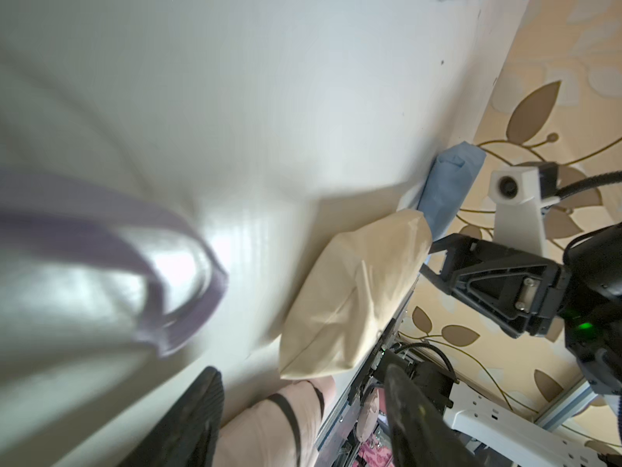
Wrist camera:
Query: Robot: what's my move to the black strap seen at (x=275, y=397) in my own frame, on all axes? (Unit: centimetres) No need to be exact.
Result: left: 2 centimetres, then down: 5 centimetres, then forward: 3 centimetres
